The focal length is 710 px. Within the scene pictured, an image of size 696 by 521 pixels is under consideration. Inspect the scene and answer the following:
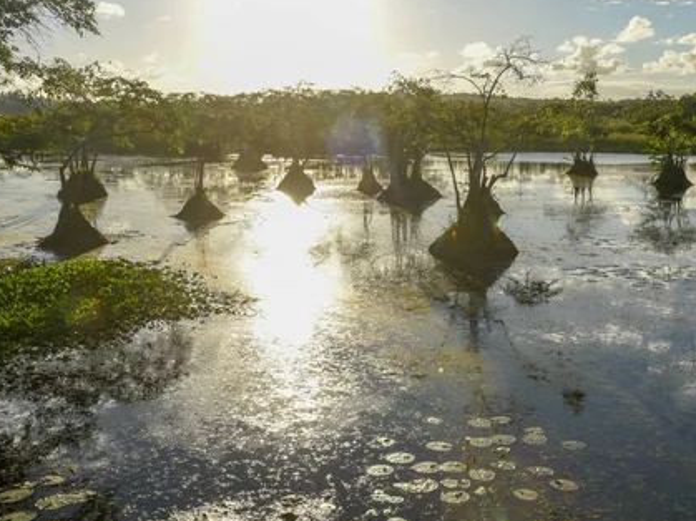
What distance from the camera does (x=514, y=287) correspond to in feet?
89.8

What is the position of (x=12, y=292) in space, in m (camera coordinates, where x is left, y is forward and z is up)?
(10.85, 23.94, -1.03)

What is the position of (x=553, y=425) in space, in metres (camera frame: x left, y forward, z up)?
(-4.27, 14.55, -3.42)

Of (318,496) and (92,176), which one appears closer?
(318,496)

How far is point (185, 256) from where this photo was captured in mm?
34566

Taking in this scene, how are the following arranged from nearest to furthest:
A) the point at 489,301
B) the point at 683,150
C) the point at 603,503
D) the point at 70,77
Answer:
the point at 603,503, the point at 489,301, the point at 70,77, the point at 683,150

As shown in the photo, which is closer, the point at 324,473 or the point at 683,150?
the point at 324,473

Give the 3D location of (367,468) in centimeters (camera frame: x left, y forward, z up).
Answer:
(-37, 1292, -375)

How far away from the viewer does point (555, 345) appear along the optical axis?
65.5 feet

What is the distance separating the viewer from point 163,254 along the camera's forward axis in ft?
115

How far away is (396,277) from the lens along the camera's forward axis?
2954 cm

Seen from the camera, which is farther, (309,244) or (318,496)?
(309,244)

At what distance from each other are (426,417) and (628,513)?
4866 millimetres

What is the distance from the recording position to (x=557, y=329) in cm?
2159

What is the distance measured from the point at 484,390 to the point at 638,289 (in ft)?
41.6

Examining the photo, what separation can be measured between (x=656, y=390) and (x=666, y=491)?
502cm

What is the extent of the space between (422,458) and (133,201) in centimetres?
4950

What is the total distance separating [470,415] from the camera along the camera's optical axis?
1517 centimetres

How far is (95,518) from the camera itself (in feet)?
37.6

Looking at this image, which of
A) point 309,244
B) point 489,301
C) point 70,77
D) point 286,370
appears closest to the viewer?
point 286,370

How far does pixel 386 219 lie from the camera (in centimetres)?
4784

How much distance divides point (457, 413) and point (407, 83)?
30.1m

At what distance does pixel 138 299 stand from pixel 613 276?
18610 millimetres
